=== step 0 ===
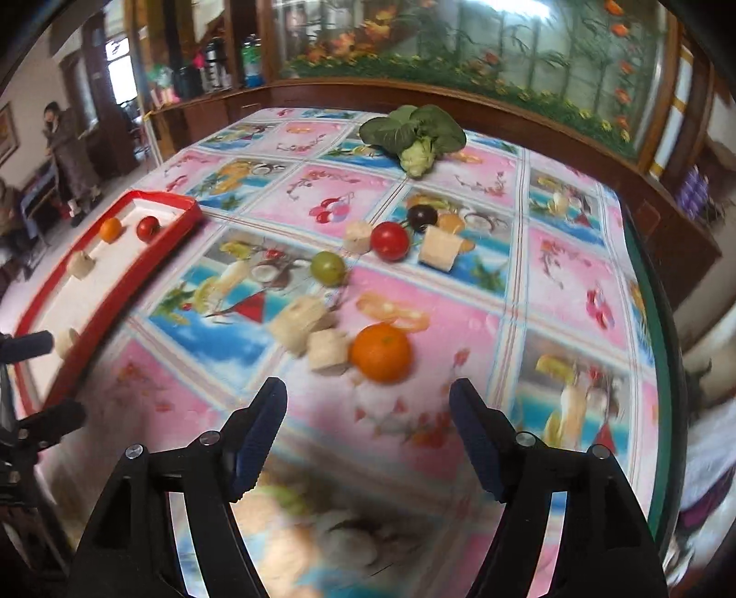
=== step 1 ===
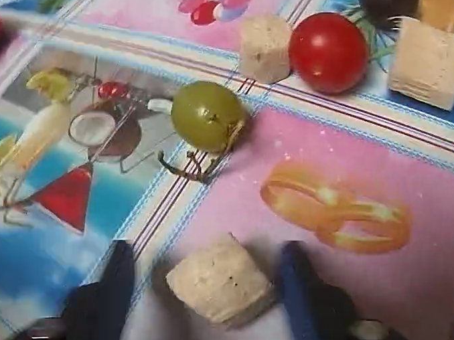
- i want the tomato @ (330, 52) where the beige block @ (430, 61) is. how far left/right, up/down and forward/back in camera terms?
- Right 3.5 centimeters, then down 0.4 centimeters, then back 1.3 centimeters
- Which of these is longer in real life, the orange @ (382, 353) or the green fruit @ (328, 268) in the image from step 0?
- The orange
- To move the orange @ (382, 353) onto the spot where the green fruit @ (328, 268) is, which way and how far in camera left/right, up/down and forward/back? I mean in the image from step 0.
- Left 3.6 centimeters, then up 5.3 centimeters, then forward 4.5 centimeters
